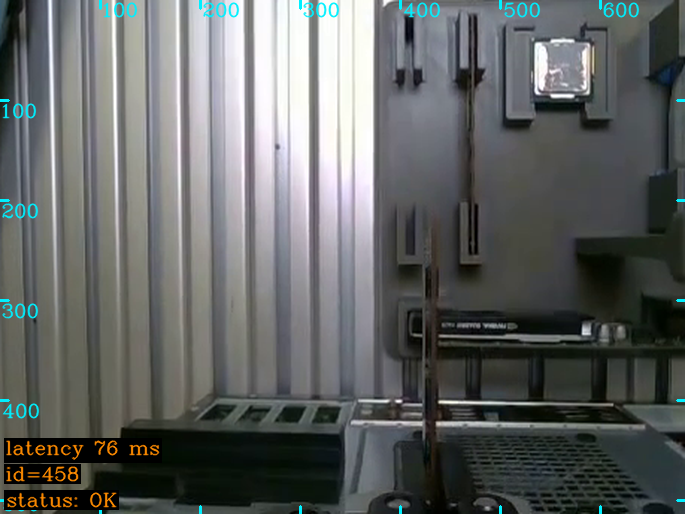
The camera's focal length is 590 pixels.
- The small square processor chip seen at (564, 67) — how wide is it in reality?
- For the small square processor chip seen at (564, 67), the width is 3.5 centimeters.
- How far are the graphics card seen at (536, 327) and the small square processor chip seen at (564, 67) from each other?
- From the graphics card seen at (536, 327) to the small square processor chip seen at (564, 67) it is 15.7 centimeters.
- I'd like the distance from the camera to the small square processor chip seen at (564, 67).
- The small square processor chip seen at (564, 67) lies at roughly 33.8 centimeters from the camera.
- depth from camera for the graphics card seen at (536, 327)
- From where the picture was taken, the graphics card seen at (536, 327) is about 28.5 centimeters away.
